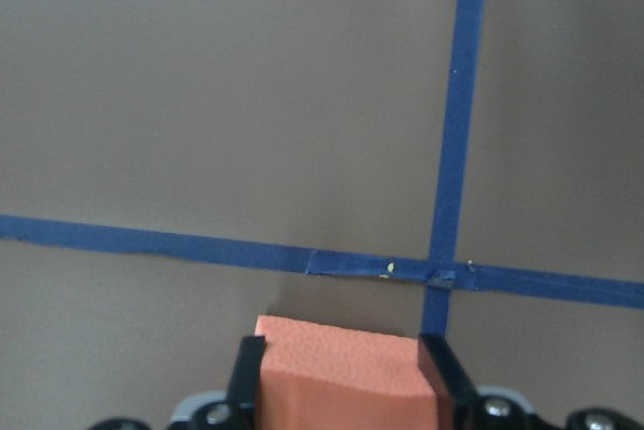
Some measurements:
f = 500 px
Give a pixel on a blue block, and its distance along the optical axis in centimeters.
can't see any blue block
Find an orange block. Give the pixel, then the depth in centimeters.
(344, 369), 15.0cm
